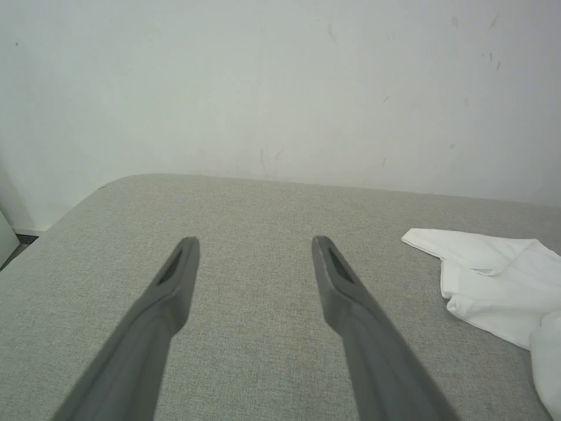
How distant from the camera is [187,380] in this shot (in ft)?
0.724

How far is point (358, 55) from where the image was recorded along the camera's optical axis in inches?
19.82

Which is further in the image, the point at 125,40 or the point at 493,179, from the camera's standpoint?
the point at 493,179

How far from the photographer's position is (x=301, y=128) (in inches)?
23.39

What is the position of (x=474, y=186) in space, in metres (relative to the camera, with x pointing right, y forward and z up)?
(0.434, 0.651, 0.055)

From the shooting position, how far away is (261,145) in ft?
2.041

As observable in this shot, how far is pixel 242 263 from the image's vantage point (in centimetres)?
31.0

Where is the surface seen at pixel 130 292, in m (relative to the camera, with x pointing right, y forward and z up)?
(-0.150, 0.279, -0.082)

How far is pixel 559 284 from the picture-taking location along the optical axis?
289 mm

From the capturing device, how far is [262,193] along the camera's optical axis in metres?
0.433

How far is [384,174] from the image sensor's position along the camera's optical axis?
2.123 ft

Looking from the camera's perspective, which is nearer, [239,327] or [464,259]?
[239,327]

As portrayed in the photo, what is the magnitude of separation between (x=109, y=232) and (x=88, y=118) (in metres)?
0.393

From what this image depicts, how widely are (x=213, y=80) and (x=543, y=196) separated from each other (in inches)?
30.41

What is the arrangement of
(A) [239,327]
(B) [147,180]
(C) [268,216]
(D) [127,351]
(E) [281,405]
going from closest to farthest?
(D) [127,351] < (E) [281,405] < (A) [239,327] < (C) [268,216] < (B) [147,180]

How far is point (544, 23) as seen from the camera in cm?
45.6

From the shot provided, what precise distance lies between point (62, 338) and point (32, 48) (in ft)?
1.955

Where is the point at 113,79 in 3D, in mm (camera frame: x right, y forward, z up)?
(-338, 549, 265)

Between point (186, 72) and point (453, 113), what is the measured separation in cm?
52.3

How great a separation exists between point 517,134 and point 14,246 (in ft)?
4.295

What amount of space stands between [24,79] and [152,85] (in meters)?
0.288

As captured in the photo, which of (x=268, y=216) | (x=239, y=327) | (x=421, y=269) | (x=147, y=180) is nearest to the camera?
(x=239, y=327)
